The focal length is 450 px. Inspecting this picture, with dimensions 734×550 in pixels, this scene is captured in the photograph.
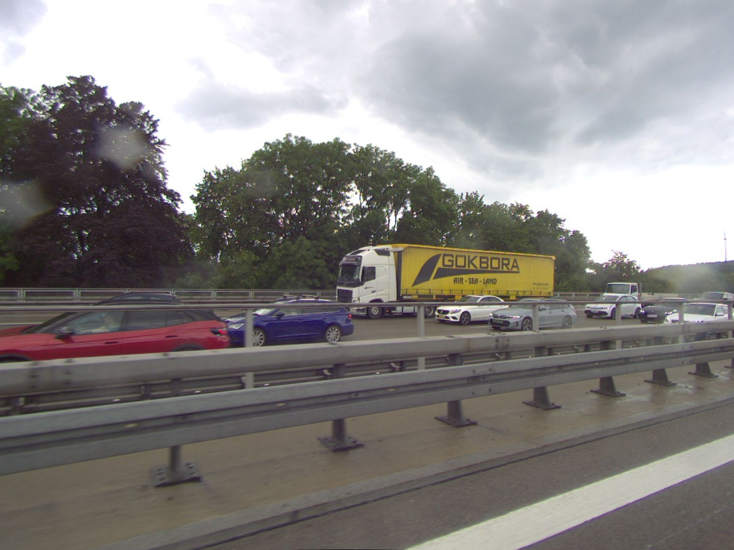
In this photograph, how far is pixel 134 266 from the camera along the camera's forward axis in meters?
33.7

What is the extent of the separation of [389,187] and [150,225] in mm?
23433

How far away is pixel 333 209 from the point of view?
4335 centimetres

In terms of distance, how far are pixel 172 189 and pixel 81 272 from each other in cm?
1027

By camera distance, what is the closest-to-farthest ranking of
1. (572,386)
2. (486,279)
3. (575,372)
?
1. (575,372)
2. (572,386)
3. (486,279)

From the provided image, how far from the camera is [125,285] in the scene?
105ft

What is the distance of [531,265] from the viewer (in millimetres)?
31791

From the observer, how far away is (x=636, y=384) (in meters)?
6.13

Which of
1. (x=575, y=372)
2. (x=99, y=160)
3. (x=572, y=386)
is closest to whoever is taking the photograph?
(x=575, y=372)

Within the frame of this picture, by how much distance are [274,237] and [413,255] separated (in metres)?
21.1

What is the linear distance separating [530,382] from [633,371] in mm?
2487

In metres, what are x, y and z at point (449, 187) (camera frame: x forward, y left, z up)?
(53.95, -9.78, 9.99)

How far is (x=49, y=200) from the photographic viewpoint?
101ft

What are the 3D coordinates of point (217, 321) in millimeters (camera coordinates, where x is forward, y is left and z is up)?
(8866, 2979, -892)

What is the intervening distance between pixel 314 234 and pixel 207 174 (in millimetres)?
19006

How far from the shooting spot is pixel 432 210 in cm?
4597

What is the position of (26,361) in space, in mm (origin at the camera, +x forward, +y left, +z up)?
(7152, 5556, -1363)

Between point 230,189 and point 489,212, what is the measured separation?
30.2 m

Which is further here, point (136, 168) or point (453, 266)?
point (136, 168)

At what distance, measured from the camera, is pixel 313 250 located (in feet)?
130

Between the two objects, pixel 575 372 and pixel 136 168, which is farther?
pixel 136 168

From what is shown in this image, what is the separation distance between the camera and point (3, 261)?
28114 millimetres

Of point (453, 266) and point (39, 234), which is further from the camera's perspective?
point (39, 234)
